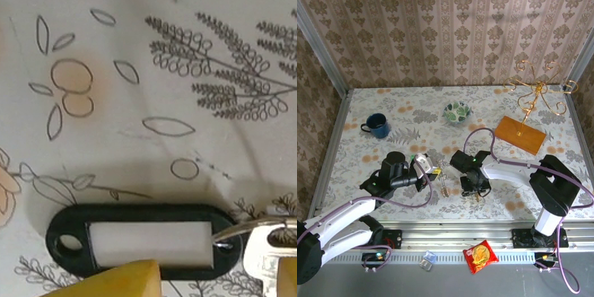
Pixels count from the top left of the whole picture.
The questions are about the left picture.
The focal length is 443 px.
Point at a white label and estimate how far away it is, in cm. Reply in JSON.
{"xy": [146, 240], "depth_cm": 10.8}
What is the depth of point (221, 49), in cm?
9.0
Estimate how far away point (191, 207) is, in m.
0.104
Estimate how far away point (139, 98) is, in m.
0.095
